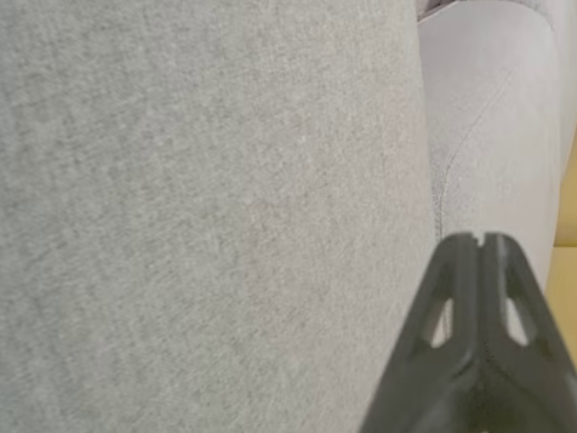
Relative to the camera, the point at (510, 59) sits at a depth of 105.0 cm.
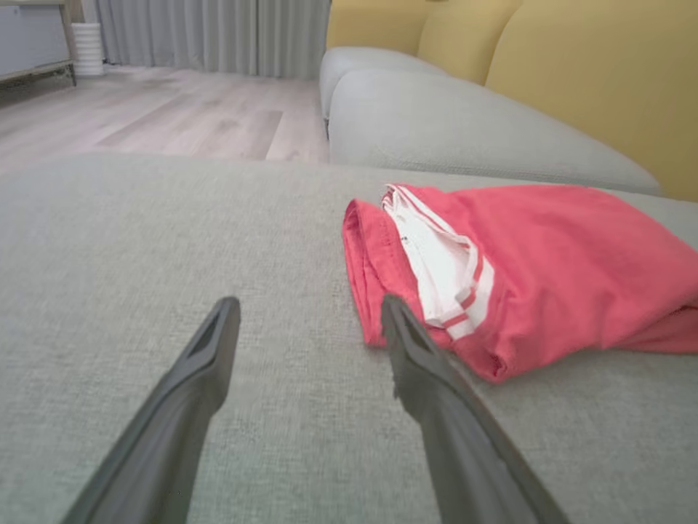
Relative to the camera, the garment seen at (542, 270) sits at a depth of 20.6 cm.
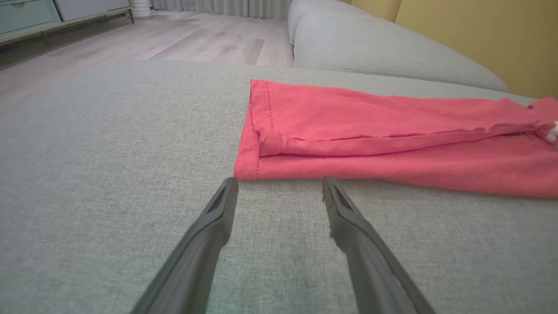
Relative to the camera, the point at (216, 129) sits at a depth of 19.4 cm.
